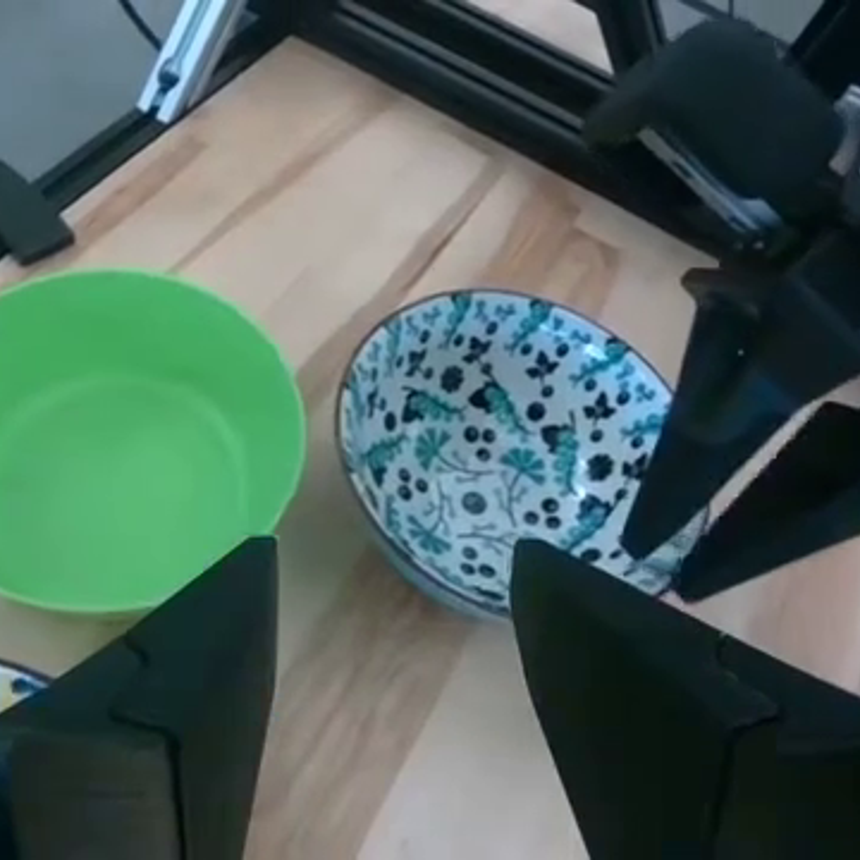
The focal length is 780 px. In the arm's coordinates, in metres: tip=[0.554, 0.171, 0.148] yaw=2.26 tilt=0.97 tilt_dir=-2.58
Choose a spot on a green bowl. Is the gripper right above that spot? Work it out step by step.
Green bowl: at (103, 433)
Going straight down, the gripper lands at: (264, 781)
Offset right in the picture ≈ -0.063 m
Offset up in the picture ≈ 0.112 m
Picture right, in the arm's axes = (cos(yaw), sin(yaw)) = (cos(2.26), sin(2.26)) = (-0.636, 0.772)
Picture up, in the arm's axes = (-sin(yaw), cos(yaw)) = (-0.772, -0.636)
Move = offset right × picture right + offset up × picture up = -0.063 × (-0.636, 0.772) + 0.112 × (-0.772, -0.636) = (-0.046, -0.120) m
Goal = tip + move = (0.554, 0.171) + (-0.046, -0.120) = (0.508, 0.051) m
Length of the move = √((-0.046)² + (-0.120)²) = 0.129 m
Lined up (within 0.02 m)? 0.129 ≥ 0.02, so no
